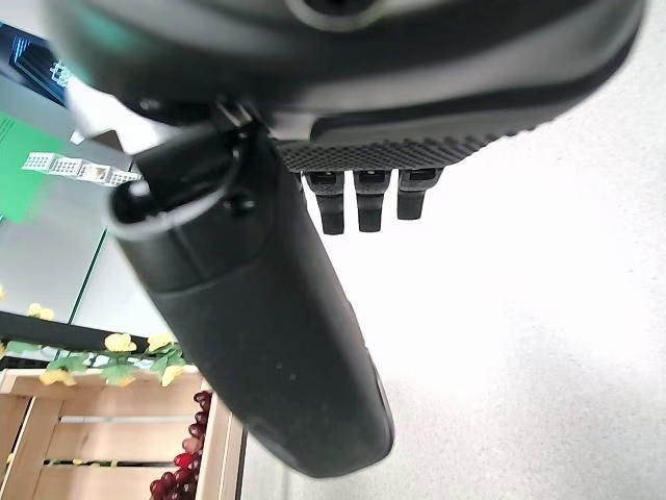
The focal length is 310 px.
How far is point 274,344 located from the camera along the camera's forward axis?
7.3cm

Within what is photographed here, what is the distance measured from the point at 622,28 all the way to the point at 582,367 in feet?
2.08

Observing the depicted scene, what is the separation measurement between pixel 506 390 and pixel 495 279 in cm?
21.4

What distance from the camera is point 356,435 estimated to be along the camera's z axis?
99mm

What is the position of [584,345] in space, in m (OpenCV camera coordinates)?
(0.421, 0.146, 0.527)

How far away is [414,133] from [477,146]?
0.068ft

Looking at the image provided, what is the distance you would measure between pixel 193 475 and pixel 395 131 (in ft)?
2.00

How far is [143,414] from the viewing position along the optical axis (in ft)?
1.98

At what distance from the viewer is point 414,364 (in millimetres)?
713

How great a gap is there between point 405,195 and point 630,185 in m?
0.65

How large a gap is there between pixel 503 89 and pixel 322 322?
5.9 cm

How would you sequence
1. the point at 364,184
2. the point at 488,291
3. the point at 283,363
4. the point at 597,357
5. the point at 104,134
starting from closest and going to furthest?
the point at 104,134 < the point at 283,363 < the point at 364,184 < the point at 597,357 < the point at 488,291

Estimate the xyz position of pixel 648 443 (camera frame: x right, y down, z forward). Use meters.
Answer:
(0.451, 0.265, 0.438)

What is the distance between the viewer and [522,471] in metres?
0.53

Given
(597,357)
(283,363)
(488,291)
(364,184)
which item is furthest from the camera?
(488,291)

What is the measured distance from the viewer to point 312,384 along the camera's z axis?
3.26 inches

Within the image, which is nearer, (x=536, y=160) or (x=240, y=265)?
(x=240, y=265)

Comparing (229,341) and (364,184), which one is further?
(364,184)

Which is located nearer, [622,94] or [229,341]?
[229,341]

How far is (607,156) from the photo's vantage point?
594 mm

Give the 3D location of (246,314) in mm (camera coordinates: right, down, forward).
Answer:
(-19, 12, 66)

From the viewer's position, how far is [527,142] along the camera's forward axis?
70.6cm

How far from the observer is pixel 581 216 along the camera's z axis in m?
0.59
